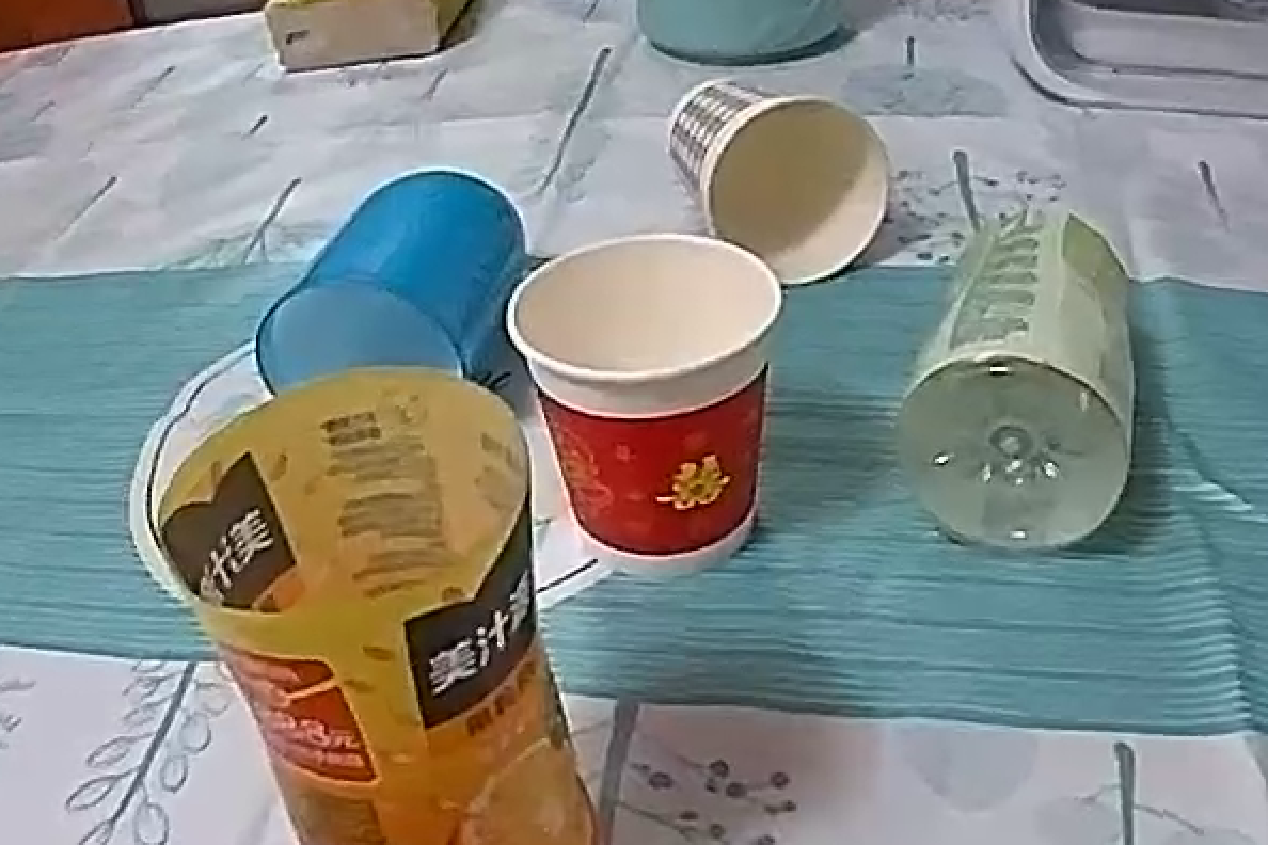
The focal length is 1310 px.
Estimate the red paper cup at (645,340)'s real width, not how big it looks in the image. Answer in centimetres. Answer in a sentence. The red paper cup at (645,340) has a width of 5.8 centimetres.
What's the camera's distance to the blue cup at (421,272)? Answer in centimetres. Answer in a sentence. The distance between the lens and the blue cup at (421,272) is 39.4 centimetres.
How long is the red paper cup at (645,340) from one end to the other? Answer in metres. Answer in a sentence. Based on the photo, the length of the red paper cup at (645,340) is estimated at 0.089 metres.
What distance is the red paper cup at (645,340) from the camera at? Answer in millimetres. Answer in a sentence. Relative to the camera, the red paper cup at (645,340) sits at a depth of 335 millimetres.
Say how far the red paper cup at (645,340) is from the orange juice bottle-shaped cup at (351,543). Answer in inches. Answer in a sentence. Going straight from the red paper cup at (645,340) to the orange juice bottle-shaped cup at (351,543) covers 4.8 inches.
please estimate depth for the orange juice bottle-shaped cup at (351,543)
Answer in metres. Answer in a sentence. From where the picture was taken, the orange juice bottle-shaped cup at (351,543) is about 0.245 metres away.
